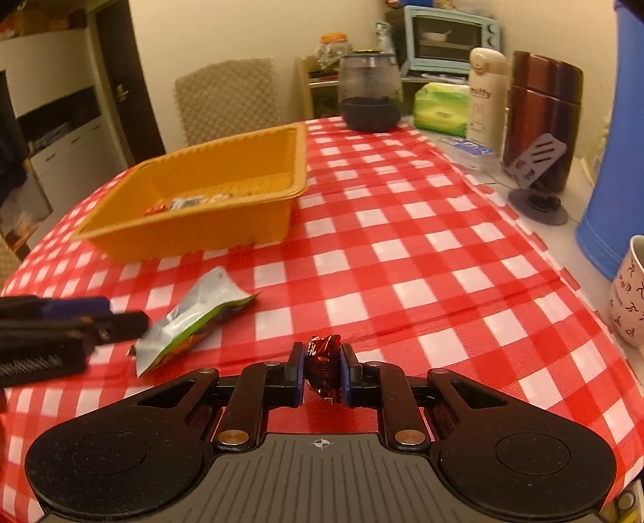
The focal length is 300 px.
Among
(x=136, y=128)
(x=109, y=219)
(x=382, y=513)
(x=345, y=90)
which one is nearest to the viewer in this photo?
(x=382, y=513)

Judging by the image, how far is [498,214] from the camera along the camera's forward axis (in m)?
0.289

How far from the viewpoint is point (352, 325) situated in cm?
21.0

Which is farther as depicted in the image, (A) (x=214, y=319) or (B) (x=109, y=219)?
(B) (x=109, y=219)

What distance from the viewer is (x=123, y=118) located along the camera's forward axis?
233.7cm

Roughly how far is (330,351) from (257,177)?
1.130ft

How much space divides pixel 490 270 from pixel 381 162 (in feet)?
0.801

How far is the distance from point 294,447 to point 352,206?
0.296 metres

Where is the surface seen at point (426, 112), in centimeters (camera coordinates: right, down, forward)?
(21.1, -33.3, 51.4)

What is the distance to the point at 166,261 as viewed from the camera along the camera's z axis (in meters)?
0.295

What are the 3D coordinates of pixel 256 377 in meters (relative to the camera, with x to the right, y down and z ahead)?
(-0.020, 0.030, 0.085)

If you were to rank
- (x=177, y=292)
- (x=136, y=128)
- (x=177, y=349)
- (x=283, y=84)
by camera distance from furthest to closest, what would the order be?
1. (x=136, y=128)
2. (x=283, y=84)
3. (x=177, y=292)
4. (x=177, y=349)

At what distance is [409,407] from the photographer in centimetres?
6.8

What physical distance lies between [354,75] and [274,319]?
47.5 cm

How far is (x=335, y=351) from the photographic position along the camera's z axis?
125mm

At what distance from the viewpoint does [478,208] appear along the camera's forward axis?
30.0 centimetres

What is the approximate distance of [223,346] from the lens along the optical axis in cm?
20.7

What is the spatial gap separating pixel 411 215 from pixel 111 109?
3.352 meters

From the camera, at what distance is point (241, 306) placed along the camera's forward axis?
225mm

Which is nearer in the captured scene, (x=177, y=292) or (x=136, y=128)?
(x=177, y=292)

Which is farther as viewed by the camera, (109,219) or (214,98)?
(214,98)

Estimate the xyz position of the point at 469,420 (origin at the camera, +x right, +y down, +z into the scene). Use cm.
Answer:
(3.5, 3.4, 5.9)

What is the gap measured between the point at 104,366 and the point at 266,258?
0.182 m
